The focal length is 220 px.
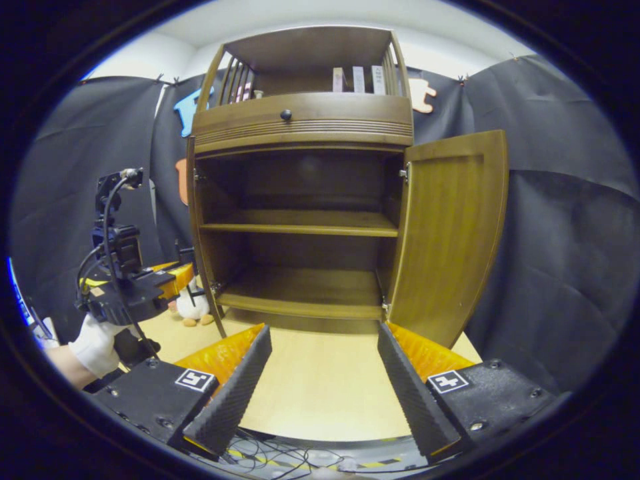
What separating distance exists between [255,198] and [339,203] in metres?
0.301

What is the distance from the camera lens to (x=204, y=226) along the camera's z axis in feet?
1.535

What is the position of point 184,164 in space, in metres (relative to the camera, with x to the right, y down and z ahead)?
(-0.662, -0.422, 0.827)

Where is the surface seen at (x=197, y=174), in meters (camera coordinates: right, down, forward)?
(-0.294, -0.179, 0.427)

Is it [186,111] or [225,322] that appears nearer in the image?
[225,322]

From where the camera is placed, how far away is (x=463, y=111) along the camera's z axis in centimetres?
77.1

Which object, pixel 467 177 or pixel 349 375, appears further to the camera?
pixel 349 375

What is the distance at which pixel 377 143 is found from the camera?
37.3 centimetres

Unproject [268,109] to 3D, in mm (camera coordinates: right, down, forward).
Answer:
(-110, -311, 361)

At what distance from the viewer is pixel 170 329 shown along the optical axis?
485 millimetres

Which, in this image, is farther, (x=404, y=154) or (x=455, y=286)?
(x=404, y=154)

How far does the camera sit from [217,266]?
1.823 feet

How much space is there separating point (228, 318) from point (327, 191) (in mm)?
567

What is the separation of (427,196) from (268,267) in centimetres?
62.6

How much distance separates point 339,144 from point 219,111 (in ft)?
0.961

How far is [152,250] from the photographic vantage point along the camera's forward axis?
85.3cm

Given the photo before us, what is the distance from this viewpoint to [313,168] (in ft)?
2.210

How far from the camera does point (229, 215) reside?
59.5 centimetres

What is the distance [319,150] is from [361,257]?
46.6 cm

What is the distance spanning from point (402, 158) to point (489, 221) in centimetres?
27.8

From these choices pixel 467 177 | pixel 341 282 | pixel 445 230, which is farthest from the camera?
pixel 341 282

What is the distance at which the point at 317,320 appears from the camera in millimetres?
598

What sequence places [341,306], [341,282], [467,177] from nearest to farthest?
[467,177], [341,306], [341,282]
